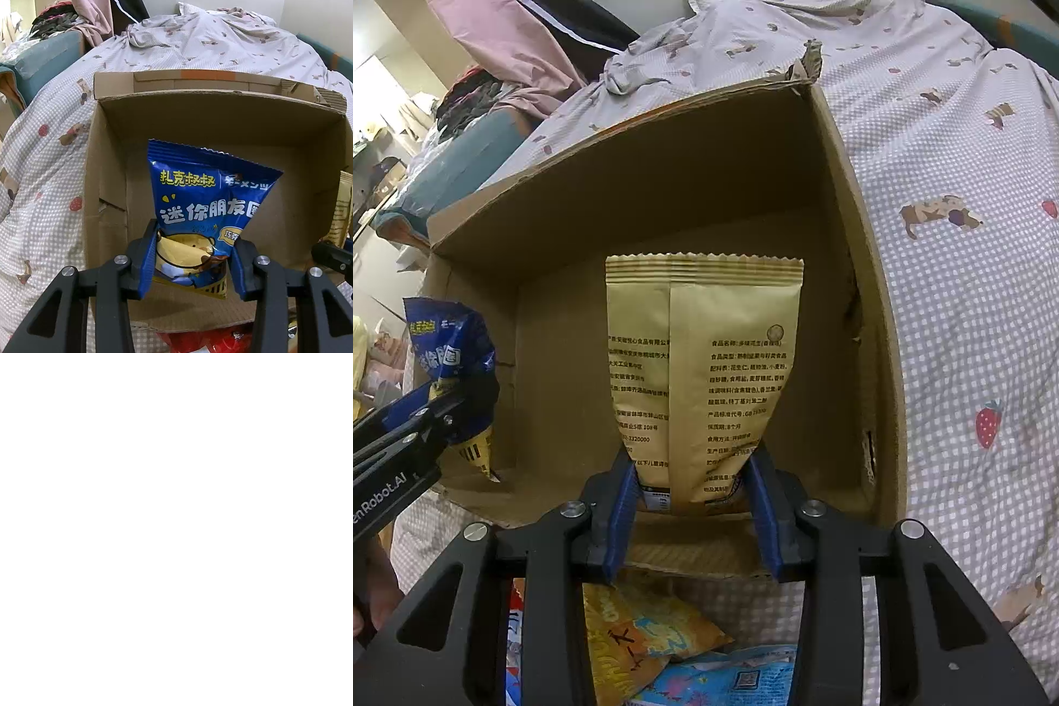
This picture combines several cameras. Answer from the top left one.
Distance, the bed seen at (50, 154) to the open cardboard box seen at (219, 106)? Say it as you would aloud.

twenty-nine centimetres

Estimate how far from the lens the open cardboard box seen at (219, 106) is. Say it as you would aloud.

sixteen centimetres

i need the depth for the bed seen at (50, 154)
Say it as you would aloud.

twenty-seven centimetres

